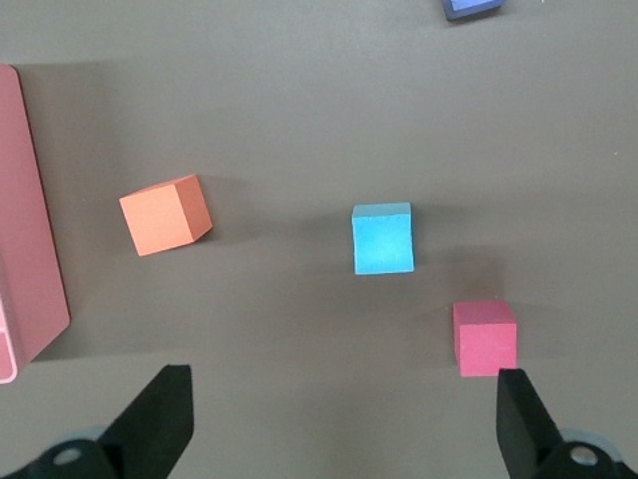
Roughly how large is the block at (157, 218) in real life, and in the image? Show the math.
Physical span ≈ 7.7 cm
Endpoints: (129, 227), (204, 204)
Span in pixels = √((204 - 129)² + (227 - 204)²) = 78 px
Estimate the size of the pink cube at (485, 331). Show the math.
Physical span ≈ 7.7 cm
Endpoints: (485, 301), (485, 375)
Span in pixels = 375 - 301 = 74 px
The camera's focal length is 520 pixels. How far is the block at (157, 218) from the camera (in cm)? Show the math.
Depth = focal length × physical span / span in pixels = 520 × 7.7 / 78 = 51.3 cm
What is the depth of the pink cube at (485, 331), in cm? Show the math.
Depth = focal length × physical span / span in pixels = 520 × 7.7 / 74 = 54.1 cm
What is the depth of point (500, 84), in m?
0.545
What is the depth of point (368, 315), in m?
0.592
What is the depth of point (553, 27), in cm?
53.4
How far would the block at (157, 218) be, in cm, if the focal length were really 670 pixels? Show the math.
Depth = focal length × physical span / span in pixels = 670 × 7.7 / 78 = 66.1 cm
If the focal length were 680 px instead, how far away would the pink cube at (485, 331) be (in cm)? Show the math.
Depth = focal length × physical span / span in pixels = 680 × 7.7 / 74 = 70.8 cm
